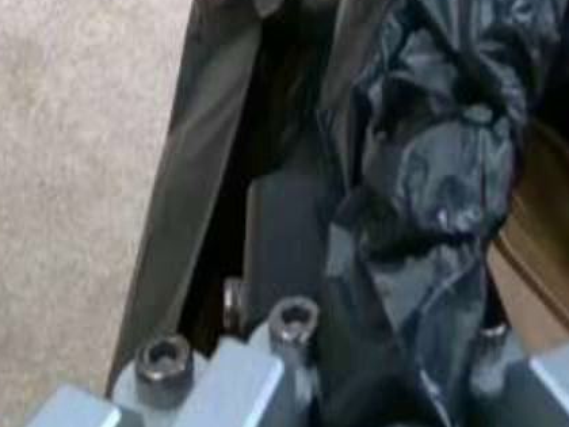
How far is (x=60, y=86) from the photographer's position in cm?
61.4

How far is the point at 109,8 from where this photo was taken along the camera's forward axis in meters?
0.694

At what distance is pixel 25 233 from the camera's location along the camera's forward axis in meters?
0.532

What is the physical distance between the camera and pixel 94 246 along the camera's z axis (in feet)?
1.836

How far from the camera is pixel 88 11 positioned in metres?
0.676

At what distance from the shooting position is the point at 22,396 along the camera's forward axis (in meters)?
0.477

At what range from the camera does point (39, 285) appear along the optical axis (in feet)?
1.706

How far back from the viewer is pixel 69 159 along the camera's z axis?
1.918 feet

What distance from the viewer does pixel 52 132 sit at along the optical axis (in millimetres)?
589
